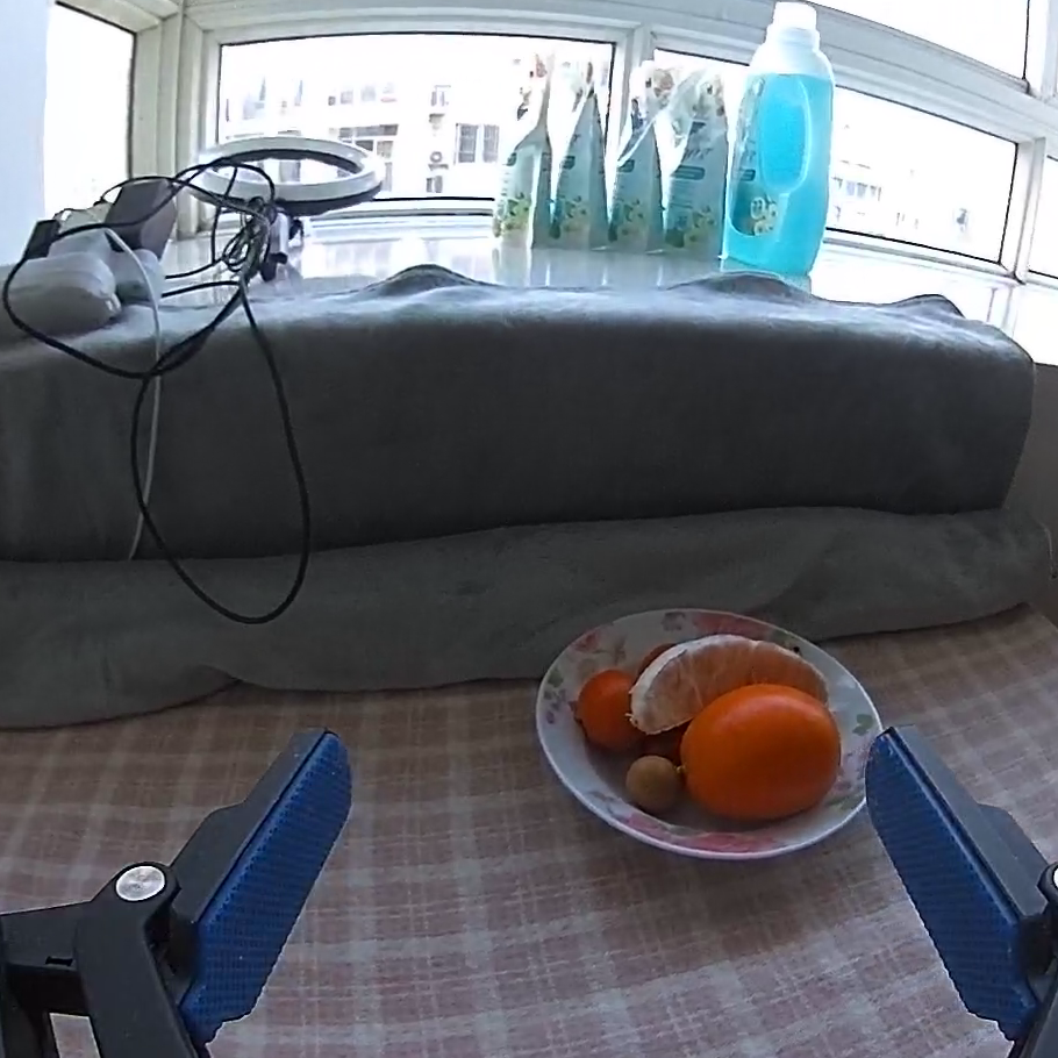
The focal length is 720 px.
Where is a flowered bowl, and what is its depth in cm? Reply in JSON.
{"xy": [565, 765], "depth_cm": 32.0}
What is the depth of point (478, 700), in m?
0.396
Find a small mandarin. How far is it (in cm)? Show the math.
Position in the image: (606, 707)
Endpoints: (601, 671), (612, 754)
Size in the image = √((612 − 601)² + (754 − 671)²) = 84 px
Actual size ≈ 4.2 cm
Depth = focal length × actual size ÷ size in the image = 720 × 4.2 ÷ 84 = 36.0 cm
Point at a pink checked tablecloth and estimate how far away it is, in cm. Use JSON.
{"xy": [507, 1044], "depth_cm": 22.3}
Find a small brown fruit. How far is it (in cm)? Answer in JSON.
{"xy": [656, 777], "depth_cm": 31.8}
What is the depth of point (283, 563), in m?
0.377
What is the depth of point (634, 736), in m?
0.344
